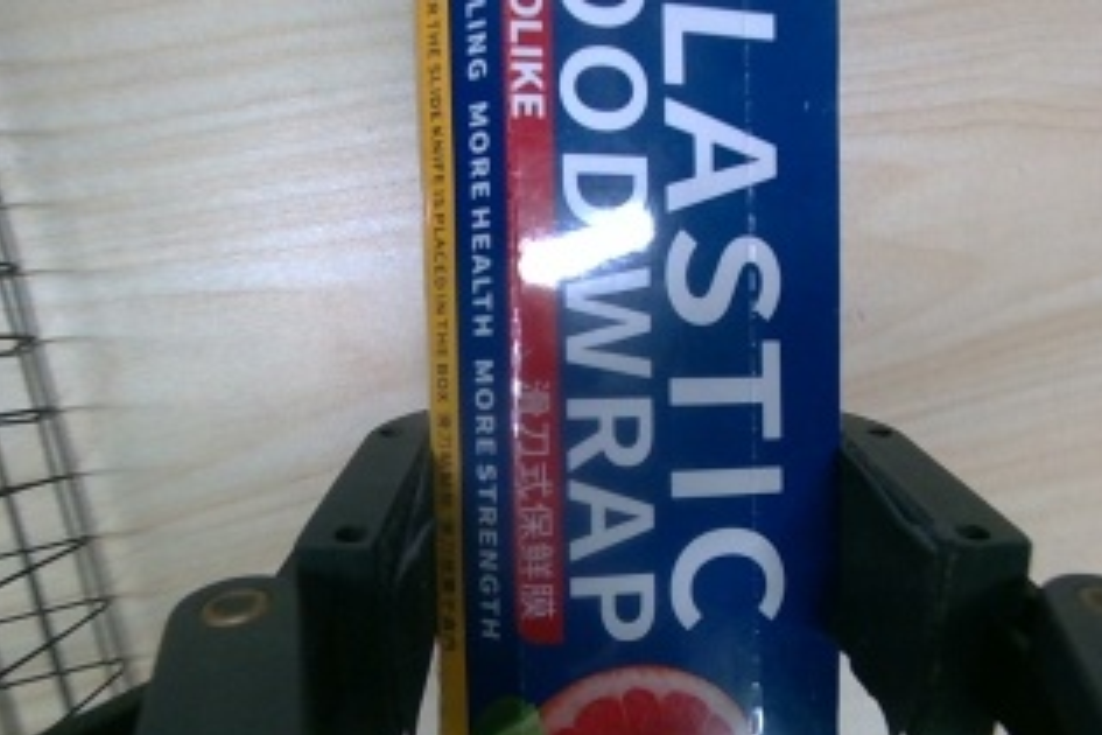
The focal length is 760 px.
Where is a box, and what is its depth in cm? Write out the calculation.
Position in the image: (631, 155)
Edge pixels: (435, 420), (837, 420)
Span in pixels = 837 - 435 = 402 px
Actual span ≈ 4.8 cm
Depth = focal length * actual span / span in pixels = 760 * 4.8 / 402 = 9.1 cm
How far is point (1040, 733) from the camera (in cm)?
6.6
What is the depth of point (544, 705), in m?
0.08
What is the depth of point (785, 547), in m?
0.09
